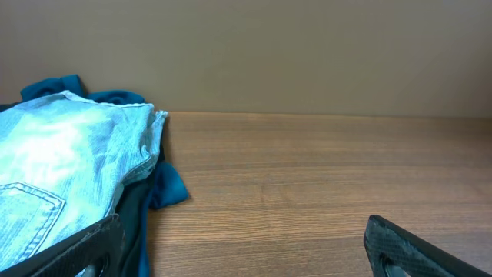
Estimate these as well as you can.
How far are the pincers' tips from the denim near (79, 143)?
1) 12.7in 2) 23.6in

1

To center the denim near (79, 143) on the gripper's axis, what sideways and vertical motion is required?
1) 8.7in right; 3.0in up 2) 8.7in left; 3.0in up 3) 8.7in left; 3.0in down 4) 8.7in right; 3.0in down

3

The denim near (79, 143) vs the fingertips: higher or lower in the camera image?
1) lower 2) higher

2

